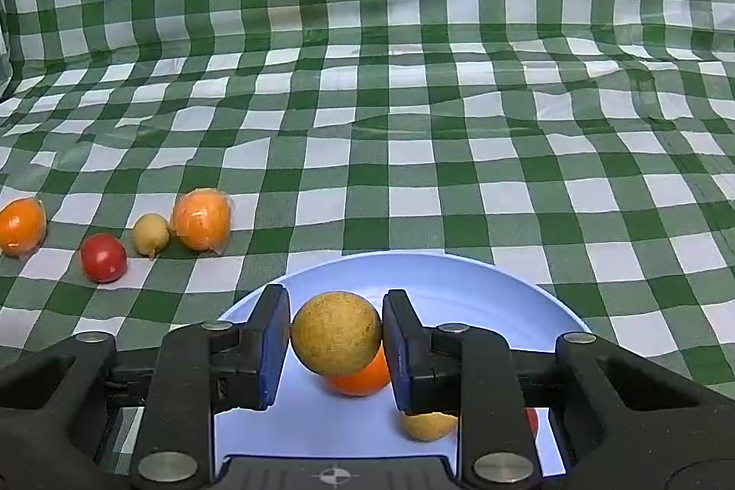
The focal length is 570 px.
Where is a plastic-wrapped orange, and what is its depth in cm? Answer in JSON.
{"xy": [199, 222], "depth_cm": 34.9}
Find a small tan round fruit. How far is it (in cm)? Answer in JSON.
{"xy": [335, 329], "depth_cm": 12.3}
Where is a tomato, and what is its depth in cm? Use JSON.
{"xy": [102, 256], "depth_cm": 33.5}
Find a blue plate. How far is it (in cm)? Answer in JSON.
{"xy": [309, 422], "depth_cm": 24.7}
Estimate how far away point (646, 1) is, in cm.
54.0
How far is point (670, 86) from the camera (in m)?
0.458
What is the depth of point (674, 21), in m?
0.537
